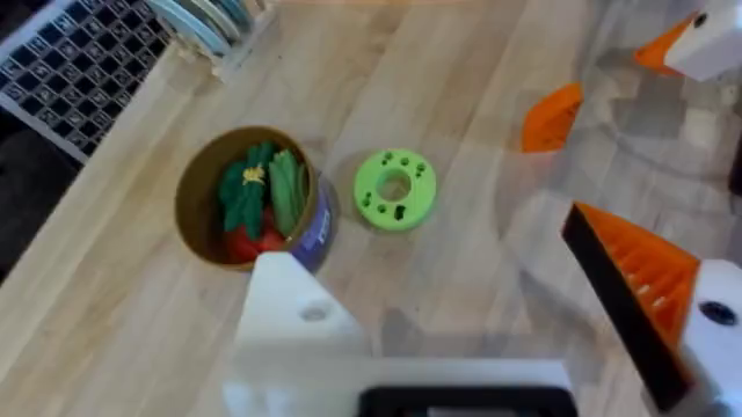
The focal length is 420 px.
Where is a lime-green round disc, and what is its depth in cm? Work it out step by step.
Location: (398, 214)
Opposite edges: (354, 189), (435, 189)
Apparent size = 435 - 354 = 81 px
Physical size ≈ 8.8 cm
Depth = focal length · physical size / apparent size = 420 · 8.8 / 81 = 45.6 cm
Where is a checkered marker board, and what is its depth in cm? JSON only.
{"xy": [73, 74], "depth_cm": 129.4}
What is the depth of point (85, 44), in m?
1.286
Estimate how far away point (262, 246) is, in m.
0.390
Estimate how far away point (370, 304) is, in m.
0.426
